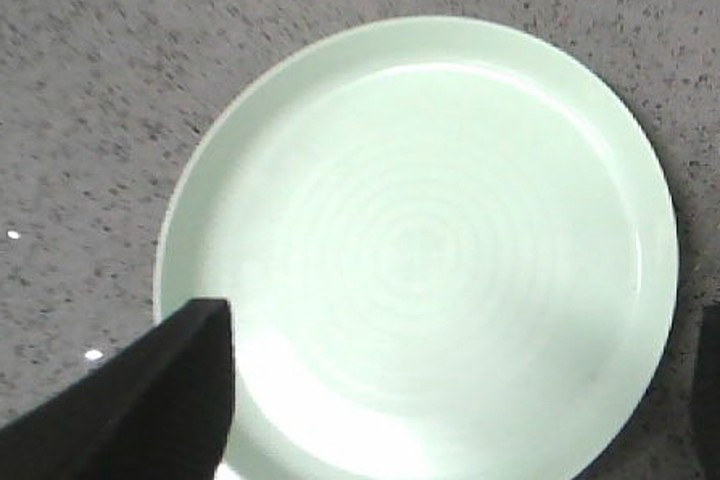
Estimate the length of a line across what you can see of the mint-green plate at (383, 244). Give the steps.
Real size ≈ 19.0 cm
Endpoints: (254, 80), (570, 479)
Size in pixels = √((570 − 254)² + (479 − 80)²) = 509 px
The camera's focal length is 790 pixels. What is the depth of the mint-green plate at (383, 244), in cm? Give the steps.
Depth = focal length × real size / size in pixels = 790 × 19.0 / 509 = 29.5 cm
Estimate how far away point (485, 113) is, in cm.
31.6
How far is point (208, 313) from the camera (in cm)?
10.7
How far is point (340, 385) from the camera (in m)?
0.285
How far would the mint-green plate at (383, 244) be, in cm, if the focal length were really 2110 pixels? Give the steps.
Depth = focal length × real size / size in pixels = 2110 × 19.0 / 509 = 78.8 cm
